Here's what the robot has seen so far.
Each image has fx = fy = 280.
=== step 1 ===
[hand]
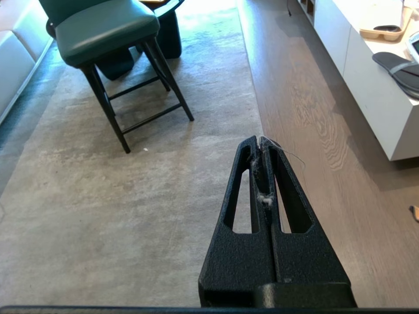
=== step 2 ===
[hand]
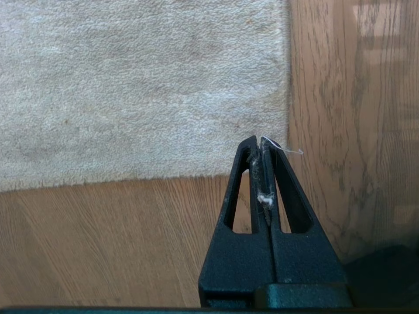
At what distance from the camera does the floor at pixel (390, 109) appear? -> 0.40 m.
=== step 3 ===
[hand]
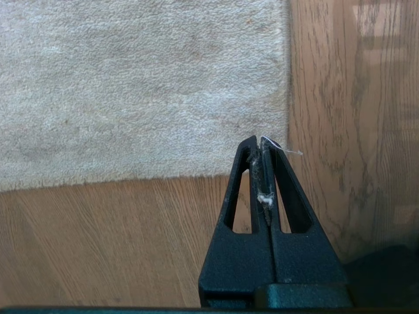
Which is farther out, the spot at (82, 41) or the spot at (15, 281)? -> The spot at (15, 281).
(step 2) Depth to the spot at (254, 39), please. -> 0.38 m.
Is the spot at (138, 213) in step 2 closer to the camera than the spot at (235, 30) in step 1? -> Yes.
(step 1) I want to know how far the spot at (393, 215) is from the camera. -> 1.04 m.
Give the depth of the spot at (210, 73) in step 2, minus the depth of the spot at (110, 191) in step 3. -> -0.12 m.
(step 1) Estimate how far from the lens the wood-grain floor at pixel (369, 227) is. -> 1.03 m.
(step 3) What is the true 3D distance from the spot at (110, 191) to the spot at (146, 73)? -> 0.23 m.
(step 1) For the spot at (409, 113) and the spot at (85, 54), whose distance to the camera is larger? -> The spot at (85, 54).
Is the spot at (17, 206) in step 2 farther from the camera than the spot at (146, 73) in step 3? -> Yes.
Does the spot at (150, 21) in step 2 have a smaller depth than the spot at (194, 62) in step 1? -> Yes.
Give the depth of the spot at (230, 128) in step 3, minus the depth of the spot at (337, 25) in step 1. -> -1.00 m.
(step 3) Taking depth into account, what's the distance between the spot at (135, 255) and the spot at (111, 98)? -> 0.32 m.
